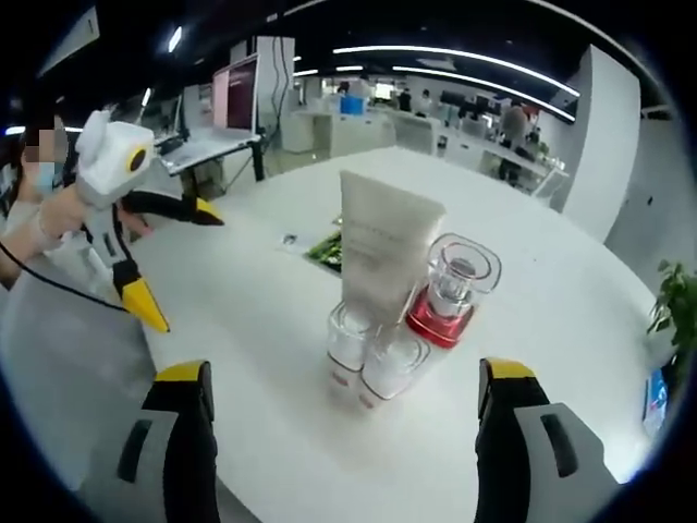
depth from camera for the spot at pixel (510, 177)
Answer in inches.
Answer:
I'd estimate 100.0in.
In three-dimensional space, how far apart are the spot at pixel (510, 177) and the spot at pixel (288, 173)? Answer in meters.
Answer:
Looks like 3.308m.
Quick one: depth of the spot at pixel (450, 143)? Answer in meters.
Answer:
Somewhere near 1.919m.
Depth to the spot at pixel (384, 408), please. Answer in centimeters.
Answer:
The spot at pixel (384, 408) sits about 19.0cm away.
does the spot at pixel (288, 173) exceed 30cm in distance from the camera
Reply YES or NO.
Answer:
YES
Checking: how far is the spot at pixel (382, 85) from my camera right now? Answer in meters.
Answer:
Around 3.530m.
